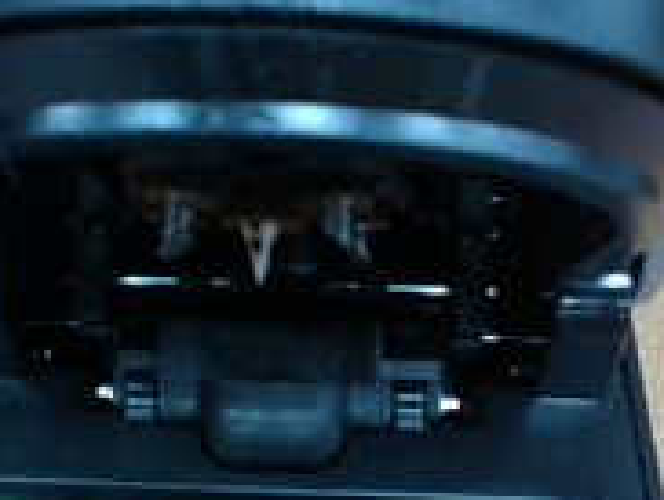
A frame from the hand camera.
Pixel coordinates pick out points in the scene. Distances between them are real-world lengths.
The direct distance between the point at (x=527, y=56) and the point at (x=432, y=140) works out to 0.01 metres.
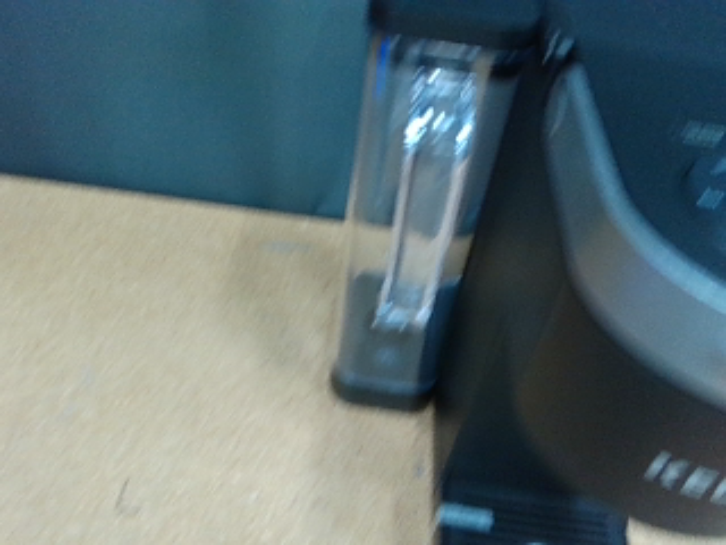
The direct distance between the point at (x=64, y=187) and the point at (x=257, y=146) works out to 0.18 metres.
